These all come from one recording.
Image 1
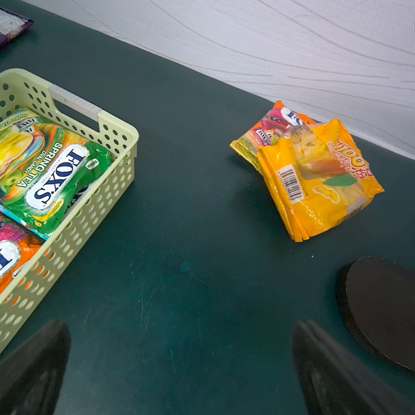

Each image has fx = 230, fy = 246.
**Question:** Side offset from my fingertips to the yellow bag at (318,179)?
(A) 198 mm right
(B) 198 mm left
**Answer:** (A)

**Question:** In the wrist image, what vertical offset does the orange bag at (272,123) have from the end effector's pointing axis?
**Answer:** 20 mm up

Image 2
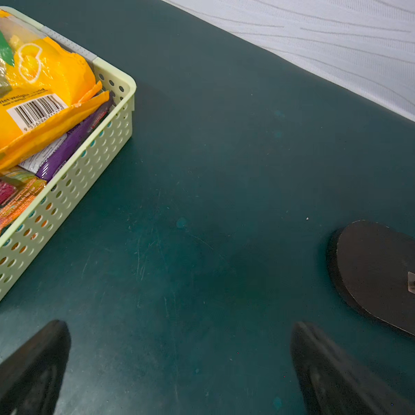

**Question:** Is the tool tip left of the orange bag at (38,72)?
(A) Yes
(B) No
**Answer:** (B)

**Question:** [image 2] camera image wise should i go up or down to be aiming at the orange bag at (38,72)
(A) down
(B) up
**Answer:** (B)

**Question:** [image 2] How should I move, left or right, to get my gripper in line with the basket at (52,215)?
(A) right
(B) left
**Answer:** (B)

